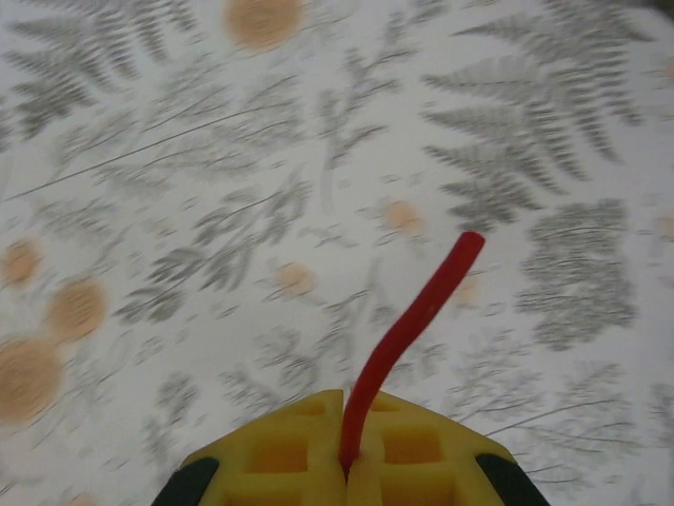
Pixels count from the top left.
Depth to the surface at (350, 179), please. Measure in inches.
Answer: Looks like 8 inches.
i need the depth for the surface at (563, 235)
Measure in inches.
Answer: I'd estimate 7 inches.
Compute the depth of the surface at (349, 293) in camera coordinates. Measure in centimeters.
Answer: It's about 19 centimeters away.
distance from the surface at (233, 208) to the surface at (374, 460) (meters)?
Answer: About 0.16 meters, straight-line.
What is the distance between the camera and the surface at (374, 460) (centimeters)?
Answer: Its depth is about 6 centimeters.
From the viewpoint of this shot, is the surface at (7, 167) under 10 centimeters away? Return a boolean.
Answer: False
